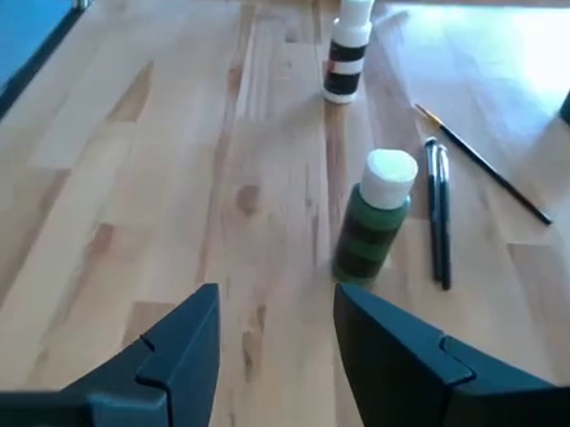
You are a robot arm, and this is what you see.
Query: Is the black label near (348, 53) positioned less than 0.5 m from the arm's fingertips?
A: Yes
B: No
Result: A
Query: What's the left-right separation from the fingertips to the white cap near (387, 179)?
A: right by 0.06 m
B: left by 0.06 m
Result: A
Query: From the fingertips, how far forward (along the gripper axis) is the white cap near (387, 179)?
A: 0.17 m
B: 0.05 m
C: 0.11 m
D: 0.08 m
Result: C
